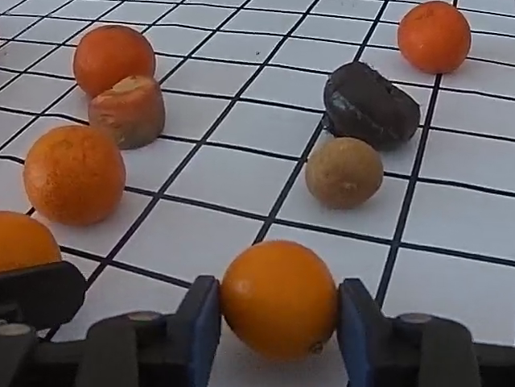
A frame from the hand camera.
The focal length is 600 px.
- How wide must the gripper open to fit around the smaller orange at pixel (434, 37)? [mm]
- roughly 39 mm
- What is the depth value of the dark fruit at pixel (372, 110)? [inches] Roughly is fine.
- roughly 9 in
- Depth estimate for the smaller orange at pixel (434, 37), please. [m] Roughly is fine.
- roughly 0.30 m
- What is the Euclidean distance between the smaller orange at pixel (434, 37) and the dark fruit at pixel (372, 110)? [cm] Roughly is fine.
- roughly 8 cm
